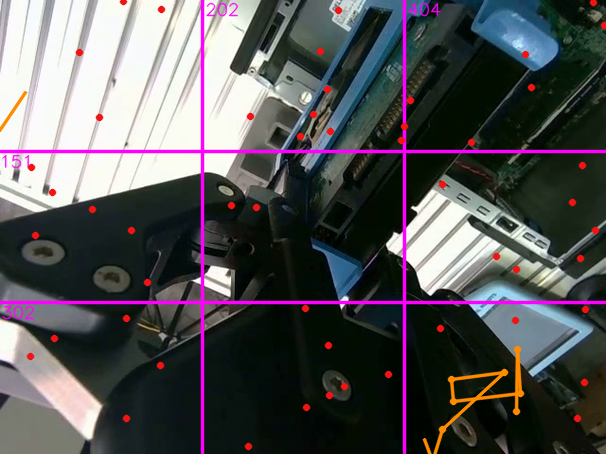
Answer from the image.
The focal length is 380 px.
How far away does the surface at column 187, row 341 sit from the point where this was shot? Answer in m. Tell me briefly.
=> Close to 0.068 m.
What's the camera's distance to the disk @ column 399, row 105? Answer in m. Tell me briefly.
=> Close to 0.111 m.
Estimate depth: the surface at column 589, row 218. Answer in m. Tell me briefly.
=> Roughly 0.336 m from the viewpoint.
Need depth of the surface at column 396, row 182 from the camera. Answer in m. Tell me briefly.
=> Maybe 0.118 m.
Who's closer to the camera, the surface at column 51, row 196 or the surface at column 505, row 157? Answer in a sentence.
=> The surface at column 505, row 157 is nearer.
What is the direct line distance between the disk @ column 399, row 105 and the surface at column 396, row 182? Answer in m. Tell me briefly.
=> About 0.023 m.
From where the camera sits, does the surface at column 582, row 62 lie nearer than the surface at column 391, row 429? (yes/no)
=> no
